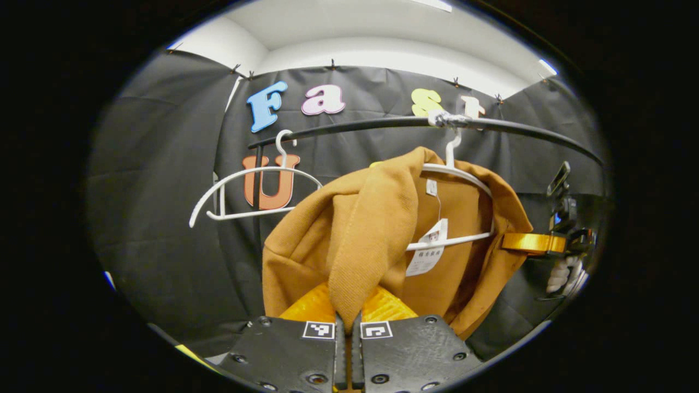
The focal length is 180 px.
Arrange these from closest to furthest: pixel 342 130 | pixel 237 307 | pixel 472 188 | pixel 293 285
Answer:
pixel 293 285 → pixel 472 188 → pixel 342 130 → pixel 237 307

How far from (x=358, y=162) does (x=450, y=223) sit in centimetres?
56.7

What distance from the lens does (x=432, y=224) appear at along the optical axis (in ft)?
0.56

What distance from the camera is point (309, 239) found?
5.29 inches

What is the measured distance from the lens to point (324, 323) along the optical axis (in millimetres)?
61

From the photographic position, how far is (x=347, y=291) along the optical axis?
8.2 centimetres

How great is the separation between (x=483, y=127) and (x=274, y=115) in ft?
2.86

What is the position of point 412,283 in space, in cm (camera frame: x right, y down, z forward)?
(7.8, 11.4, 17.7)

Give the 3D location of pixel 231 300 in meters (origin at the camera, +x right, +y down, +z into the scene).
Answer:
(-0.654, 0.649, 0.666)

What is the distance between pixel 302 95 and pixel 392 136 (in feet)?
1.71

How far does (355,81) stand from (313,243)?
37.21 inches

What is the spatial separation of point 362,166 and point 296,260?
0.61 meters

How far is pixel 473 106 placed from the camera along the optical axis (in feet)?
2.18

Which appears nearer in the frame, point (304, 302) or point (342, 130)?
point (304, 302)

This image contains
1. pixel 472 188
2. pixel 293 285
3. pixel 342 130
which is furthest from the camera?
pixel 342 130

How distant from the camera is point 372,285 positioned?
0.290 ft

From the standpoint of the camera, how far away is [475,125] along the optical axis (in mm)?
149

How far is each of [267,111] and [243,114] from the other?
162mm

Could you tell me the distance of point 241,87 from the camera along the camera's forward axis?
28.13 inches

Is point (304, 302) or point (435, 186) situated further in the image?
point (435, 186)

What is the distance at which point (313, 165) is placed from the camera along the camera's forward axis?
71.6 centimetres

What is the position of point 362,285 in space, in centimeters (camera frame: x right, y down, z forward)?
(0.8, 5.3, 8.5)
